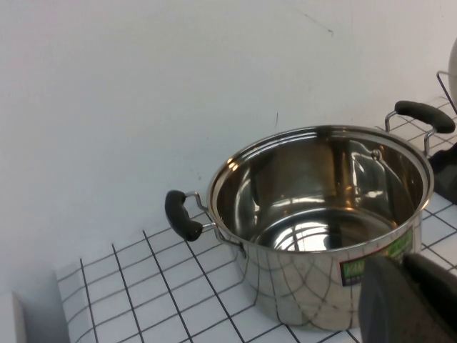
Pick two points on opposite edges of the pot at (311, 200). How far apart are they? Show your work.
Physical span ≈ 27.5 cm
Edge pixels: (243, 280), (406, 101)
Span in the image = √((406 - 243)² + (280 - 101)²) = 242 px
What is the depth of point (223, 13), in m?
0.57
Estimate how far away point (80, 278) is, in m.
0.62
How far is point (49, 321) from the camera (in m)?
0.69
